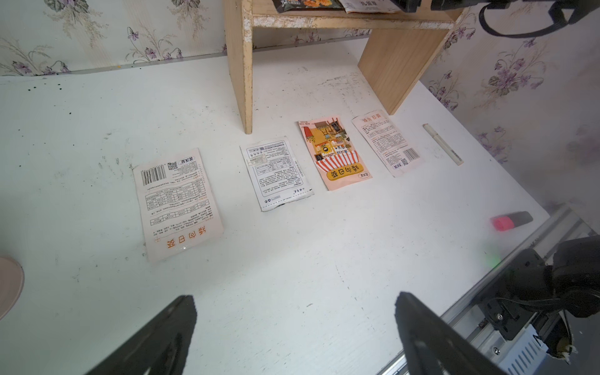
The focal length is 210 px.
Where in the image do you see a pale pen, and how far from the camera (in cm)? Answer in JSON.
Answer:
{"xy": [443, 145], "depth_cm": 54.6}

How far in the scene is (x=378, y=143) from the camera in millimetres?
510

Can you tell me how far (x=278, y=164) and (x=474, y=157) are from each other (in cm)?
52.2

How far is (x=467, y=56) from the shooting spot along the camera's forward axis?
62.5cm

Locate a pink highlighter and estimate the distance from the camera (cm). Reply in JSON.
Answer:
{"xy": [511, 220], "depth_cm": 46.3}

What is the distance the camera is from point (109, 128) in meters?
0.401

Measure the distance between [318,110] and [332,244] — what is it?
314mm

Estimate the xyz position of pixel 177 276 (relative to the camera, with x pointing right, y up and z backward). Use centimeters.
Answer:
(-17.5, -12.6, -31.1)

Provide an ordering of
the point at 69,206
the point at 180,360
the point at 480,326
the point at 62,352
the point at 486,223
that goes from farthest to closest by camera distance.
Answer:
the point at 486,223 > the point at 480,326 > the point at 69,206 > the point at 62,352 > the point at 180,360

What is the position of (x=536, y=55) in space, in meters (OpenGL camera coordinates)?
(0.586, 0.295, -0.512)

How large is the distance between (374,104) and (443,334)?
59.1cm

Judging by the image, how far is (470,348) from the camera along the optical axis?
2.51 inches

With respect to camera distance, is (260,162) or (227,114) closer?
(260,162)

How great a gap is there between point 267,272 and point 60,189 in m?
0.354

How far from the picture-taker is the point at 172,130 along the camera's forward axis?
42.4 cm

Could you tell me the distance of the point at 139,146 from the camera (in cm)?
39.6

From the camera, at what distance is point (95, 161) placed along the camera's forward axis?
14.46 inches

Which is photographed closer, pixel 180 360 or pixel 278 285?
pixel 180 360

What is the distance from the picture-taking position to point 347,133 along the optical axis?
1.674 ft
